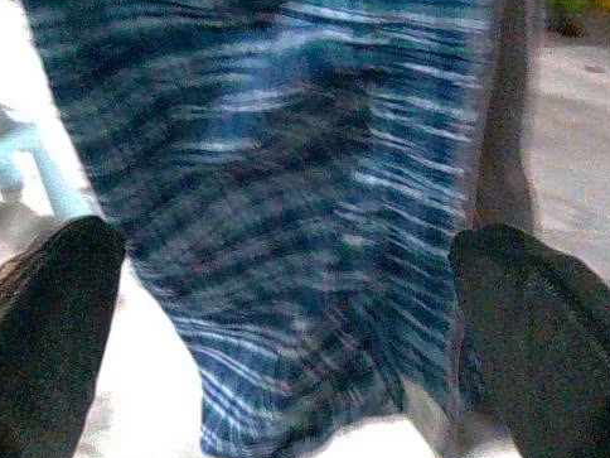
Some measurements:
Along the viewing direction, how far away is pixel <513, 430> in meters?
roughly 0.084 meters
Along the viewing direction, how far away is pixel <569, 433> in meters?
roughly 0.071 meters
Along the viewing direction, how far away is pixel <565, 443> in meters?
roughly 0.072 meters
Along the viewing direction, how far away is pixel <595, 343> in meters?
roughly 0.065 meters
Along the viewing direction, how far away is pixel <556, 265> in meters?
roughly 0.079 meters
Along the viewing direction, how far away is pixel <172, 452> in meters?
roughly 0.800 meters
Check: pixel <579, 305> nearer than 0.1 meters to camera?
yep
